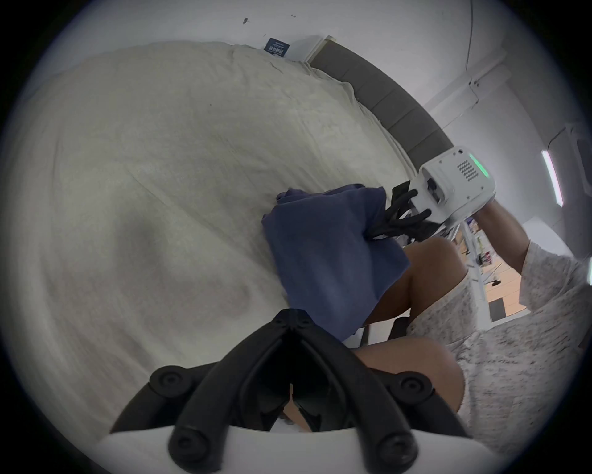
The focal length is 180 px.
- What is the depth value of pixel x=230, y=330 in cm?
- Around 13 centimetres
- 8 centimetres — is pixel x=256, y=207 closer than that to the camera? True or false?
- False
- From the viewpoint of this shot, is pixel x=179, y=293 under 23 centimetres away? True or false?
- True
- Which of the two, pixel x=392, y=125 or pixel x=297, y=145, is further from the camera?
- Pixel x=392, y=125
